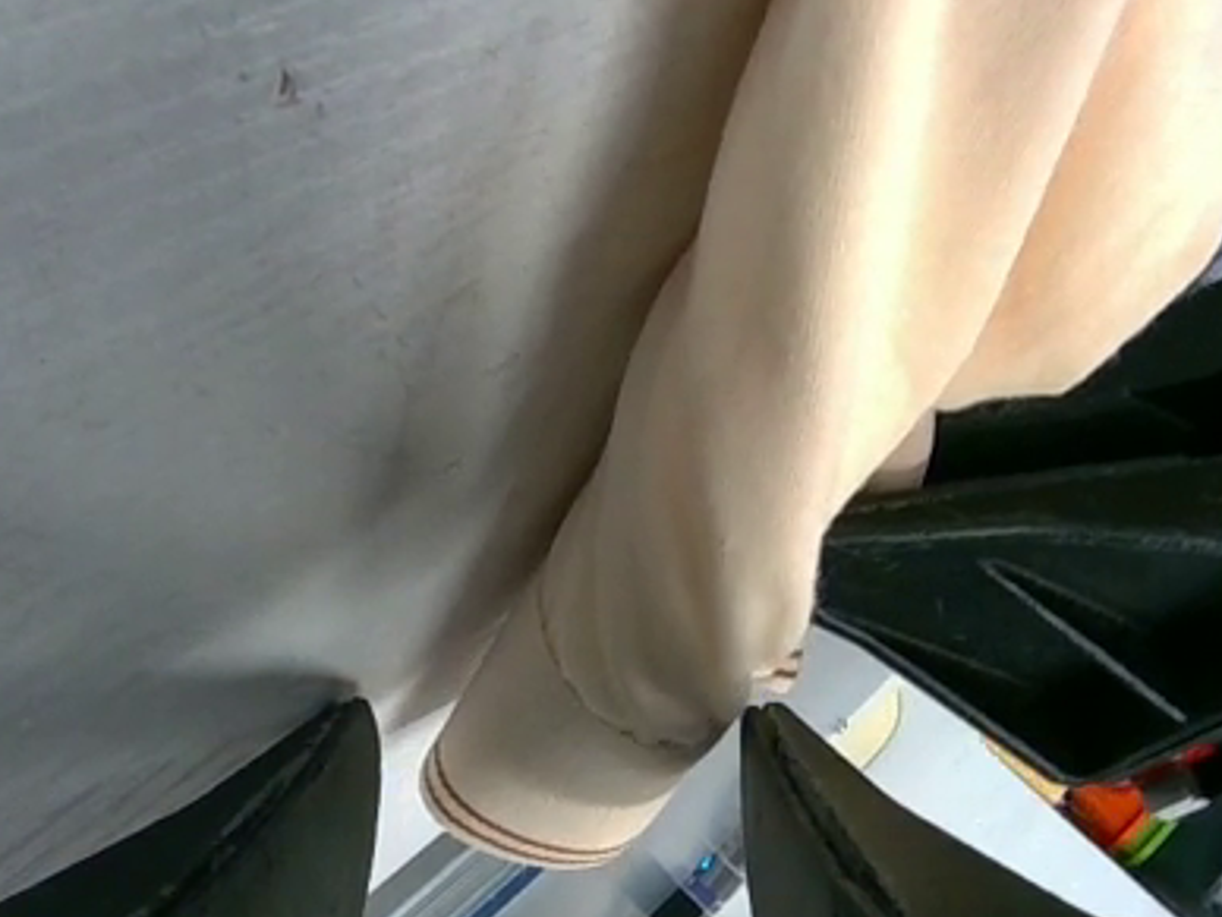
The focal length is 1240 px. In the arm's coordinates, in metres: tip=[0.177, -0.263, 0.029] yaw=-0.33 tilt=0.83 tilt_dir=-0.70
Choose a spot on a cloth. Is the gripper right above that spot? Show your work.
Cloth: at (1003, 102)
Going straight down, the gripper lands at: (559, 724)
Error right in the image ~ 0.049 m
Error up in the image ~ 0.067 m
Image right, in the arm's axes = (cos(yaw), sin(yaw)) = (cos(-0.33), sin(-0.33)) = (0.946, -0.324)
Image up, in the arm's axes = (-sin(yaw), cos(yaw)) = (0.324, 0.946)
Move = error right * image right + error up * image up = 0.049 * (0.946, -0.324) + 0.067 * (0.324, 0.946) = (0.068, 0.048) m
Target = tip + move = (0.177, -0.263) + (0.068, 0.048) = (0.245, -0.215) m
Distance to move = sqrt(0.068**2 + 0.048**2) = 0.083 m
Lined up (within 0.02 m)? 0.083 >= 0.02, so no
